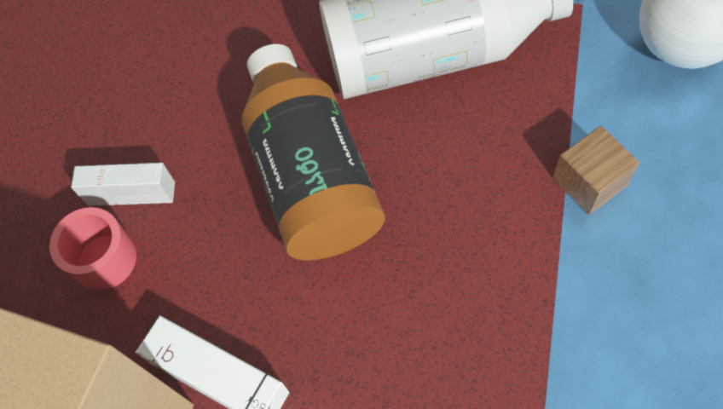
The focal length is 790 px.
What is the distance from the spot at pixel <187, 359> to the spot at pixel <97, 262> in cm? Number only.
8.1
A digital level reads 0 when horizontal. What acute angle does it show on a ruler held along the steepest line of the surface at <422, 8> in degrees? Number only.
15
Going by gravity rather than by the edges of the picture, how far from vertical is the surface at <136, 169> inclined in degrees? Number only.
90
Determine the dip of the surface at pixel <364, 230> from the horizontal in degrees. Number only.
90
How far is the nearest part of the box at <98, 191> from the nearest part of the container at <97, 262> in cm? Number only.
1.6
